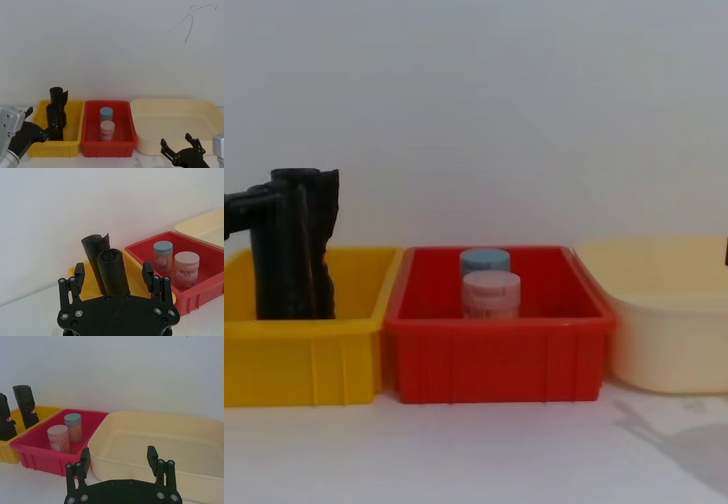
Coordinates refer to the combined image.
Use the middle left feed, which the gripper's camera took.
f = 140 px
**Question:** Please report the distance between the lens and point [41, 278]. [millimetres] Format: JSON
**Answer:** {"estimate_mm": 455}

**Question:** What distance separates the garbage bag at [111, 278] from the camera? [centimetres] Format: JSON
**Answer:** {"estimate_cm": 22.4}

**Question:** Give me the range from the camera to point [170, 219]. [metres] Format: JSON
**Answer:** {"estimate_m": 0.543}

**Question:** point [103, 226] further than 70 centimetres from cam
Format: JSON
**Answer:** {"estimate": false}

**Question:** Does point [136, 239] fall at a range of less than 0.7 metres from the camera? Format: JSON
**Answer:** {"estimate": true}

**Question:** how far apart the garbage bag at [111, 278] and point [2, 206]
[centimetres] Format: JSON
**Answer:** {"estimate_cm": 34.7}

